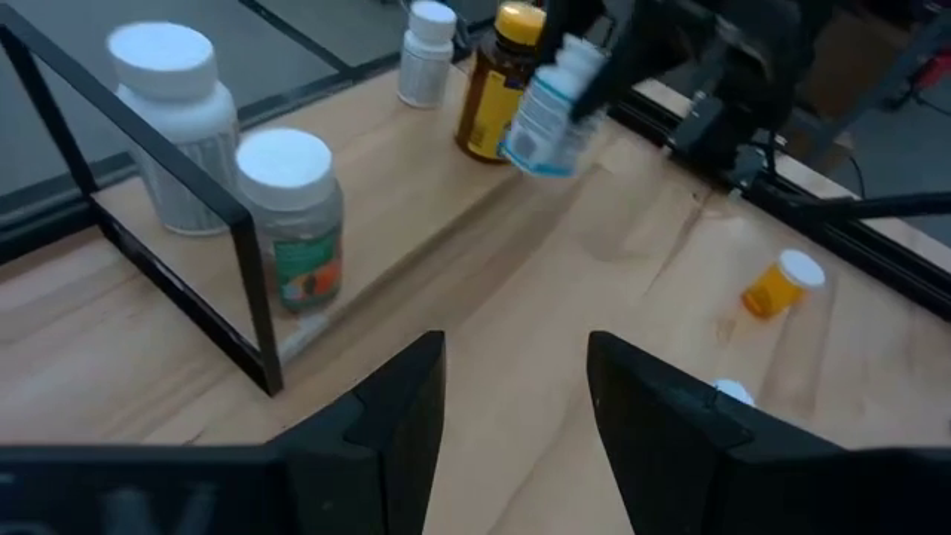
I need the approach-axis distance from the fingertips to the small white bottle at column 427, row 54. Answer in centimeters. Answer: I'd say 42.0cm.
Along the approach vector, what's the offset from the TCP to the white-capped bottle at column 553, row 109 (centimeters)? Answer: Roughly 22.7cm ahead of the tips.
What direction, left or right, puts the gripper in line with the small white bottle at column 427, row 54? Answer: Left, I think.
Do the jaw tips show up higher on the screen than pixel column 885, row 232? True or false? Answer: False.
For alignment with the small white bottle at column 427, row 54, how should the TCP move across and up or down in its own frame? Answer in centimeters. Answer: It's 6.2cm left and 9.6cm up.
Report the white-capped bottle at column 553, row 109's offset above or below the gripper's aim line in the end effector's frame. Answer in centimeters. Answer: You'd move 4.9cm up.
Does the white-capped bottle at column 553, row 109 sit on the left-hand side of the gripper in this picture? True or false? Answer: false
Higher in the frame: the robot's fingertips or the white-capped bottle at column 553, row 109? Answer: In the frame, the white-capped bottle at column 553, row 109 appears higher than the robot's fingertips.
